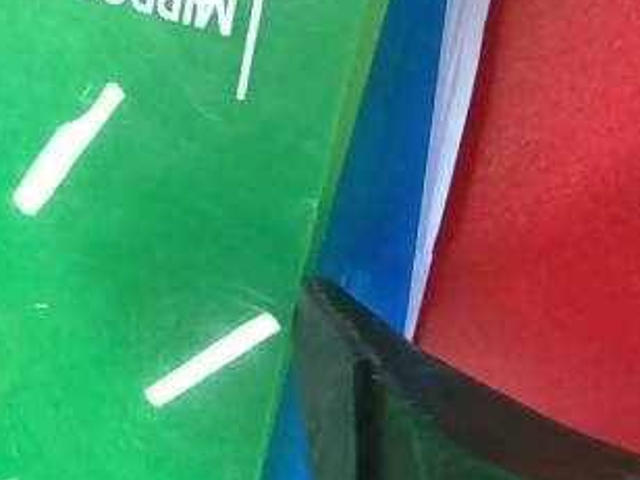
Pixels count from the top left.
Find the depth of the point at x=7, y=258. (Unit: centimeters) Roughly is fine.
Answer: About 18 cm.
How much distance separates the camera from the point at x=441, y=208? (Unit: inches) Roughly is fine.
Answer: About 6 in.
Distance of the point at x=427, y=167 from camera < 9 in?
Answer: Yes.
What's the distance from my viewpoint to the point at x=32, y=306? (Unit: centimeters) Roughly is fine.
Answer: About 18 cm.
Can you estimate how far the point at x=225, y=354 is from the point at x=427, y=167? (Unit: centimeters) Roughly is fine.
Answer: About 5 cm.
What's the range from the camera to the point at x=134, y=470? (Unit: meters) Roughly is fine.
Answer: About 0.19 m.
